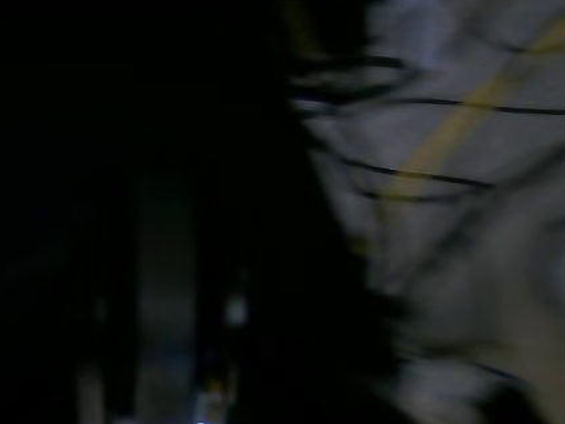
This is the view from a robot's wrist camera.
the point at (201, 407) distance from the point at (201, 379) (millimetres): 4
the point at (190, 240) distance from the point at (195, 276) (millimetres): 5
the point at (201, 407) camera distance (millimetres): 90
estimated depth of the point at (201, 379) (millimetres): 89
